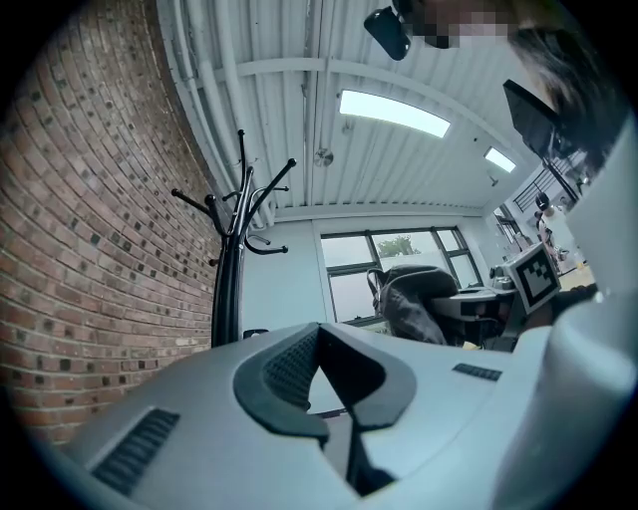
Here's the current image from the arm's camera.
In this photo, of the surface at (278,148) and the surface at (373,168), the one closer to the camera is the surface at (278,148).
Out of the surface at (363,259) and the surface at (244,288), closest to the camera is the surface at (244,288).
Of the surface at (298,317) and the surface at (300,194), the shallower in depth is the surface at (298,317).
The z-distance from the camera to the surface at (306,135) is 1.41 m.
